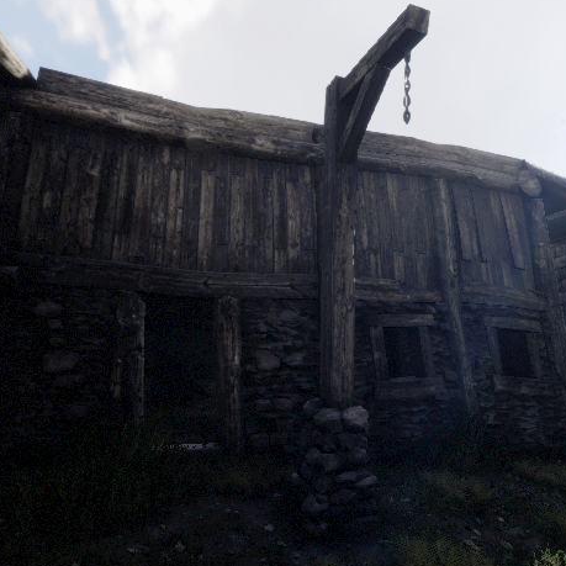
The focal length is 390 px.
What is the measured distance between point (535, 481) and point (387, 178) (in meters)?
5.67

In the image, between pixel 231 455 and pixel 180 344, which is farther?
pixel 180 344

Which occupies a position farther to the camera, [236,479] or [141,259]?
[141,259]

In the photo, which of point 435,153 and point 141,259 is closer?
point 141,259

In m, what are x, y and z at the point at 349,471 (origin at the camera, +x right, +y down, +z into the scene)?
(0.69, 1.96, 3.95)

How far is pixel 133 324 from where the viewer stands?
227 inches

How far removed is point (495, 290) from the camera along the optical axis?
7.48 metres

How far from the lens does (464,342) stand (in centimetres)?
698

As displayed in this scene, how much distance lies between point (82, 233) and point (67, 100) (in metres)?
2.04

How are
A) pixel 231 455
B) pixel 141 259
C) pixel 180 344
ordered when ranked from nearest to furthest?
pixel 231 455
pixel 141 259
pixel 180 344

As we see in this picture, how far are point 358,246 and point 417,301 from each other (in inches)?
58.6

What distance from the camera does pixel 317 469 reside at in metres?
3.91

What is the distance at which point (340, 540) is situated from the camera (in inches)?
147

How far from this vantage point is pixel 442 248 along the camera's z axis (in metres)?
7.35

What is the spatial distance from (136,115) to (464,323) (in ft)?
21.9

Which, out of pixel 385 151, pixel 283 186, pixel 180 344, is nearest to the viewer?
pixel 283 186

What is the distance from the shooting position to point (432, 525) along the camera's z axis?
160 inches

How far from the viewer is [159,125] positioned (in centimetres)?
655

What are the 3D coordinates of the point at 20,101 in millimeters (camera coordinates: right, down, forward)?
(-3721, -2559, 6036)

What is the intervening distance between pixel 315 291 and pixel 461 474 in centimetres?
367

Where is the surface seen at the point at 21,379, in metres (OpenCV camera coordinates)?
(-3.44, 1.28, 5.36)

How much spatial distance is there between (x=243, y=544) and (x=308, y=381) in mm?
2902

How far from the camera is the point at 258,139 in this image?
6.93 metres
